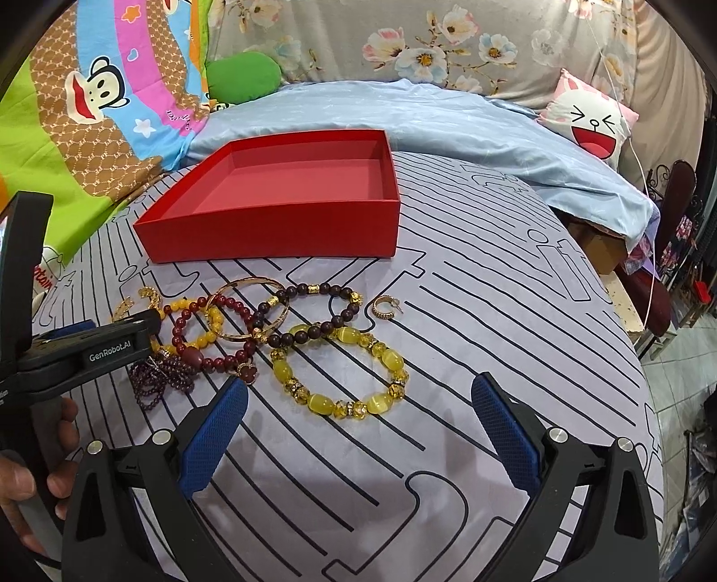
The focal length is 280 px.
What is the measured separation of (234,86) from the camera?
75.0cm

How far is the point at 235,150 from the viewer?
1.160 ft

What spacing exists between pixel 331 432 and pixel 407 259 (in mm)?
144

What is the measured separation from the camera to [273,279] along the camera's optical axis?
0.675 feet

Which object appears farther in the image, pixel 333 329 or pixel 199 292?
pixel 199 292

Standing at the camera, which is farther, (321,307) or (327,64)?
(327,64)

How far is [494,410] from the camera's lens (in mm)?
90

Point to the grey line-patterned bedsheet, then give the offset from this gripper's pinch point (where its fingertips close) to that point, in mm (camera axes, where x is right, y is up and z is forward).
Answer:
[448, 358], offset (53, 2, 31)

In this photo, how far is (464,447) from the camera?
0.406 ft

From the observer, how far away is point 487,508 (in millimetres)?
99

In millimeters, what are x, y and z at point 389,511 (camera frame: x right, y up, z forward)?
(14, -100, 104)

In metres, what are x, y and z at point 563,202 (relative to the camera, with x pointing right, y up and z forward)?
(0.410, 0.199, 0.421)

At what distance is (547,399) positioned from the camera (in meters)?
0.136

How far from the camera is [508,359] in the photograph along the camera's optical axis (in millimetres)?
157

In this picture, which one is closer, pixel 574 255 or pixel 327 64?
pixel 574 255

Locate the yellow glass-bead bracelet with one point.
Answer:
(340,371)

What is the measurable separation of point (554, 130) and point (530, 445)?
117.5 cm

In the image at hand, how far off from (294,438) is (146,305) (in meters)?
0.176

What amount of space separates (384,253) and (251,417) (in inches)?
5.99
